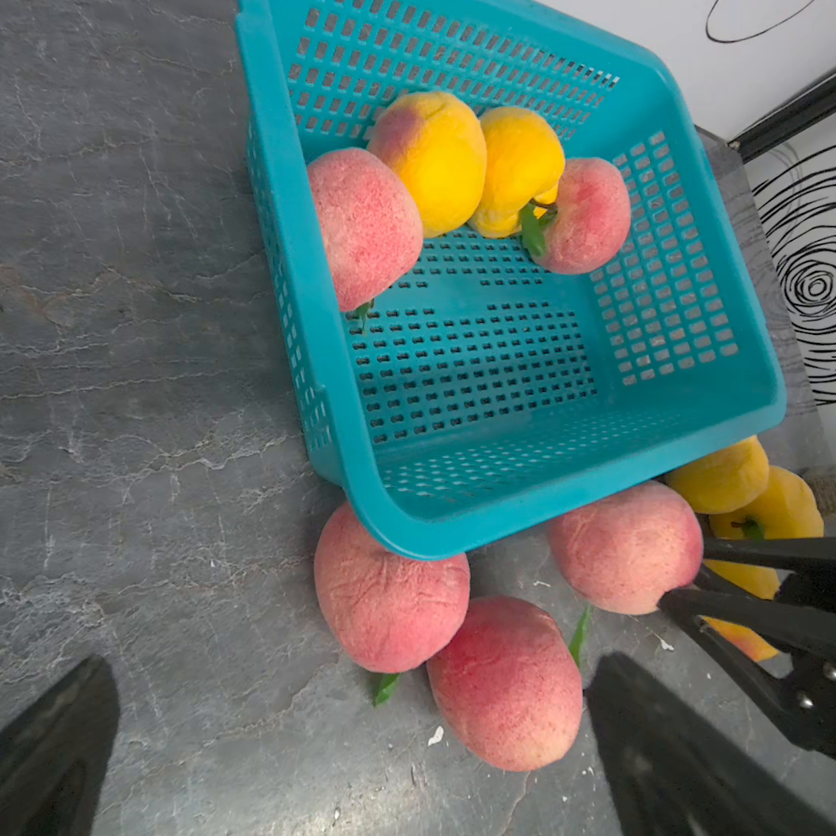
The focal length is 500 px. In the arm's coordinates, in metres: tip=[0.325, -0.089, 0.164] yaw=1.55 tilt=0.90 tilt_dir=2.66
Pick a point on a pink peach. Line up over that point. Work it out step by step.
Pink peach: pixel (628, 541)
Where the gripper would land: (179, 612)
Gap right in the picture ~ 0.191 m
Gap up in the picture ~ 0.029 m
Picture right, in the arm's axes = (cos(yaw), sin(yaw)) = (cos(1.55), sin(1.55)) = (0.021, 1.000)
Picture up, in the arm's axes = (-sin(yaw), cos(yaw)) = (-1.000, 0.021)
Move = gap right * picture right + gap up * picture up = 0.191 * (0.021, 1.000) + 0.029 * (-1.000, 0.021) = (-0.025, 0.192) m
New position = tip + move = (0.325, -0.089) + (-0.025, 0.192) = (0.300, 0.103) m
Length of the move = sqrt((-0.025)**2 + 0.192**2) = 0.194 m
Lined up to begin with (within 0.02 m)? 0.194 >= 0.02, so no
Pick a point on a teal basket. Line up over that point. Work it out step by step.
Teal basket: pixel (518, 388)
Where the gripper would land: (179, 612)
Gap right in the picture ~ 0.223 m
Gap up in the picture ~ 0.133 m
Picture right, in the arm's axes = (cos(yaw), sin(yaw)) = (cos(1.55), sin(1.55)) = (0.021, 1.000)
Picture up, in the arm's axes = (-sin(yaw), cos(yaw)) = (-1.000, 0.021)
Move = gap right * picture right + gap up * picture up = 0.223 * (0.021, 1.000) + 0.133 * (-1.000, 0.021) = (-0.128, 0.226) m
New position = tip + move = (0.325, -0.089) + (-0.128, 0.226) = (0.197, 0.137) m
Length of the move = sqrt((-0.128)**2 + 0.226**2) = 0.260 m
Lined up to begin with (within 0.02 m)? 0.260 >= 0.02, so no
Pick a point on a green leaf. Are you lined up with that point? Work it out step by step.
Green leaf: pixel (383, 691)
Where the gripper would land: (179, 612)
Gap right in the picture ~ 0.105 m
Gap up in the picture ~ -0.039 m
Picture right, in the arm's axes = (cos(yaw), sin(yaw)) = (cos(1.55), sin(1.55)) = (0.021, 1.000)
Picture up, in the arm's axes = (-sin(yaw), cos(yaw)) = (-1.000, 0.021)
Move = gap right * picture right + gap up * picture up = 0.105 * (0.021, 1.000) + (-0.039) * (-1.000, 0.021) = (0.041, 0.104) m
New position = tip + move = (0.325, -0.089) + (0.041, 0.104) = (0.366, 0.015) m
Length of the move = sqrt(0.041**2 + 0.104**2) = 0.112 m
Lined up (within 0.02 m)? 0.112 >= 0.02, so no
